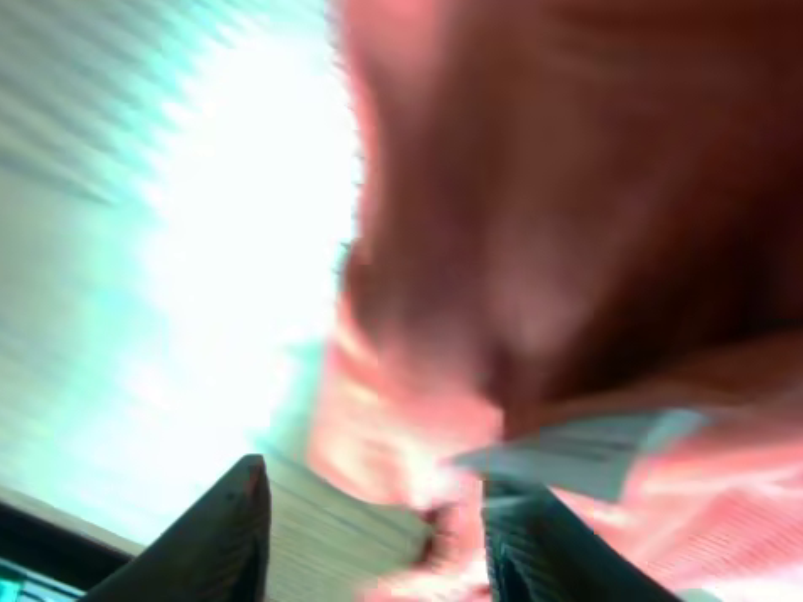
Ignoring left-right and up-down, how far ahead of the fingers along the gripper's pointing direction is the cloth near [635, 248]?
The cloth near [635, 248] is 5 cm ahead.
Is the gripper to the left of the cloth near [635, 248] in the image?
yes
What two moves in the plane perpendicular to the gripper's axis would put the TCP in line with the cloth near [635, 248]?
It's 6 cm right and 3 cm up in the gripper's frame.
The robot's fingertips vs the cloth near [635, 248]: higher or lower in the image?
The robot's fingertips are lower in the image.
